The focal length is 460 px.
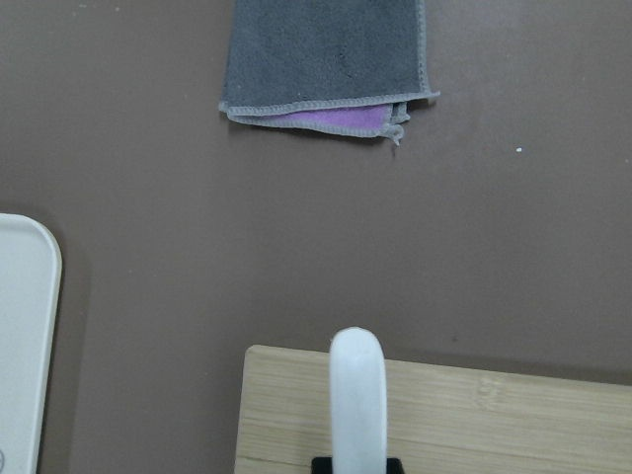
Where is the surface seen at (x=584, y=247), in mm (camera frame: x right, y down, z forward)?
(160, 7, 271)

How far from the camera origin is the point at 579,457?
24.7 cm

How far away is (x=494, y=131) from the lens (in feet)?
0.931

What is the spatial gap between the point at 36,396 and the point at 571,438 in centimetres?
33.4

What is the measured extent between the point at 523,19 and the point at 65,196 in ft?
1.075

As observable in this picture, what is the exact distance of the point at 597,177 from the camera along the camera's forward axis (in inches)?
10.77

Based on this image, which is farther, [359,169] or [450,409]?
[359,169]

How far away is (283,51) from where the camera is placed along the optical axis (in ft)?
0.978

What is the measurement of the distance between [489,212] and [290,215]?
12.4 cm

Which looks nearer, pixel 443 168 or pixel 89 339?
pixel 443 168

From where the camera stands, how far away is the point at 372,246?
0.288 m

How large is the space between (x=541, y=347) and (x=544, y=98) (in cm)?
15.2

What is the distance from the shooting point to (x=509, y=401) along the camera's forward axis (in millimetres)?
255

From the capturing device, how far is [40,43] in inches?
13.06

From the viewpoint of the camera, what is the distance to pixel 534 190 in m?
0.278

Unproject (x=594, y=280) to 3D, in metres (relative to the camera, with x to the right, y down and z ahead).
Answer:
(0.165, 0.027, 0.269)

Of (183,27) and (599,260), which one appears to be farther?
(183,27)
